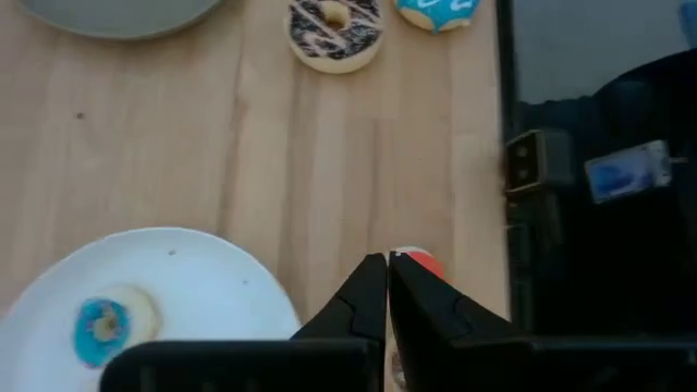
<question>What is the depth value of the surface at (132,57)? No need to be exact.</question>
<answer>The depth is 28 centimeters.</answer>
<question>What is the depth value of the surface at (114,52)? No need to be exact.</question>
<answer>The depth is 28 centimeters.</answer>
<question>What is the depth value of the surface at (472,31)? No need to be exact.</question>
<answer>The depth is 34 centimeters.</answer>
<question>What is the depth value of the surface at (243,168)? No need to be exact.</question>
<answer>The depth is 28 centimeters.</answer>
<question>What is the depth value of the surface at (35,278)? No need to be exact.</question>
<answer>The depth is 24 centimeters.</answer>
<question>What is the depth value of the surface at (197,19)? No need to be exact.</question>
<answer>The depth is 29 centimeters.</answer>
